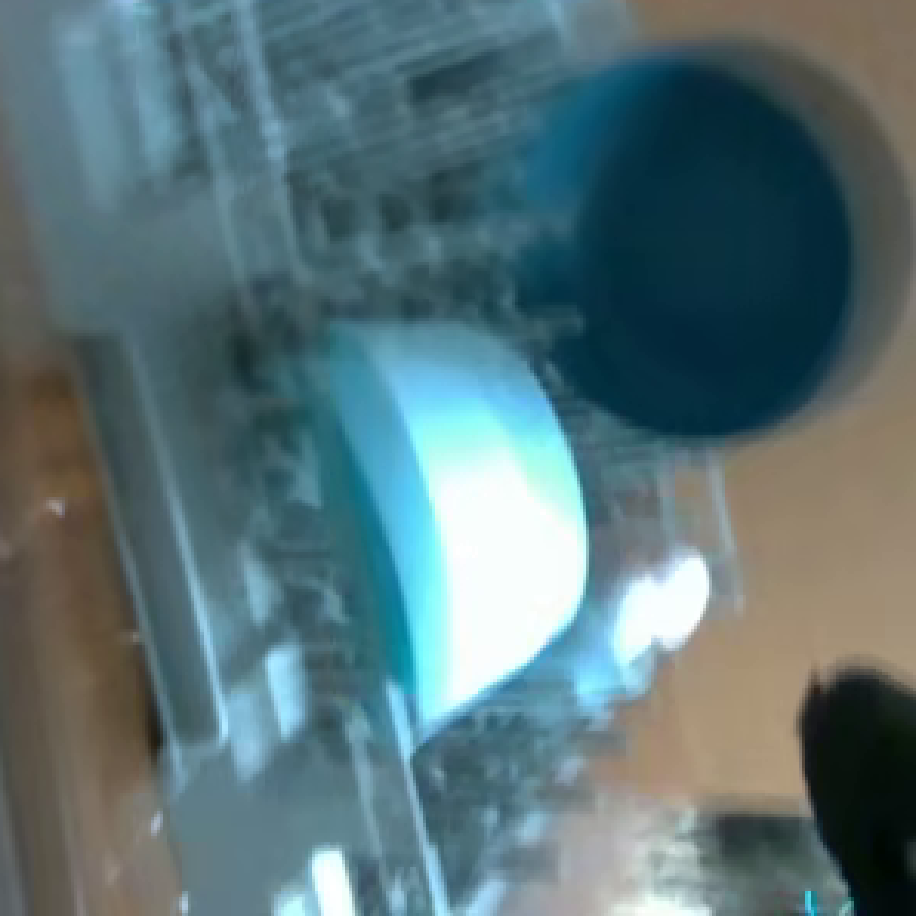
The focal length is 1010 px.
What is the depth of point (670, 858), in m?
0.773
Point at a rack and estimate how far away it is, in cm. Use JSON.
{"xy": [266, 424], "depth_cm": 32.4}
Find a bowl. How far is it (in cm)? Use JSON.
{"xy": [470, 516], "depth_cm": 30.5}
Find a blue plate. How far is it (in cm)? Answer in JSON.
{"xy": [720, 239], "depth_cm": 51.7}
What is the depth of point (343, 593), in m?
0.321
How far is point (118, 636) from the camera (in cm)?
35.0
